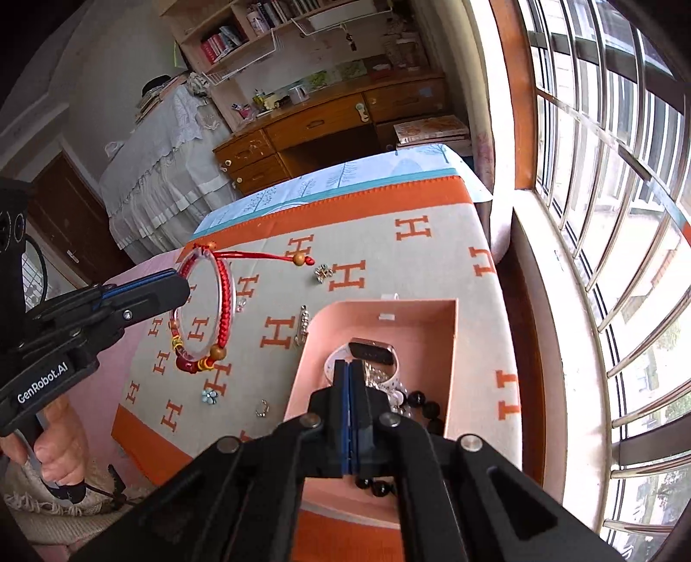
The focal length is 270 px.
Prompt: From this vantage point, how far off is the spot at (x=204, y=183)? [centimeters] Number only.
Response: 123.4

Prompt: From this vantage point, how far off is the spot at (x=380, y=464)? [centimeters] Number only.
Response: 6.6

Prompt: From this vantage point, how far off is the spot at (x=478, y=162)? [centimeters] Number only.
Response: 62.5

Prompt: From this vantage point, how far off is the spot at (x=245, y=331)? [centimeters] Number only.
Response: 34.0

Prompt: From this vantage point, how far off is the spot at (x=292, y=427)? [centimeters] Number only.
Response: 7.5

